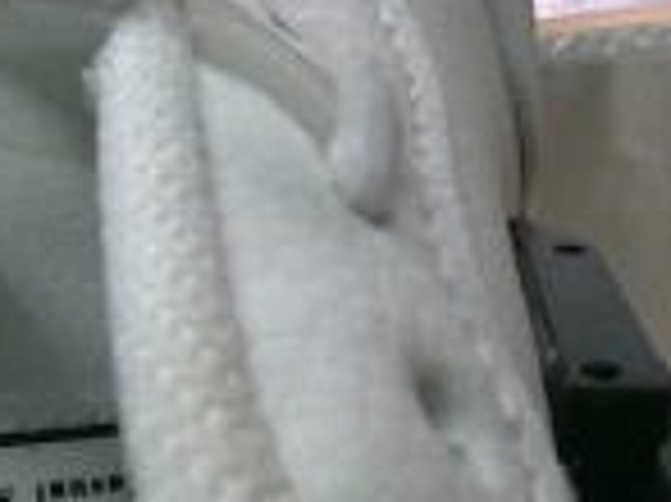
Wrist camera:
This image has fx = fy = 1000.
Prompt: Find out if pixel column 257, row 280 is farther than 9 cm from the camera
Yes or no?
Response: no

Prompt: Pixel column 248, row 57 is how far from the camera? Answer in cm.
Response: 7.8 cm

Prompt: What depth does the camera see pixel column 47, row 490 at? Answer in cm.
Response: 9.4 cm

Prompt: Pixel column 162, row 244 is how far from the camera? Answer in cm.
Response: 6.6 cm

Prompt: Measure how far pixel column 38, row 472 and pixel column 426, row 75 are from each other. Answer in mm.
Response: 51 mm

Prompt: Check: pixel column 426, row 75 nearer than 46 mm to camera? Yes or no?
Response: no

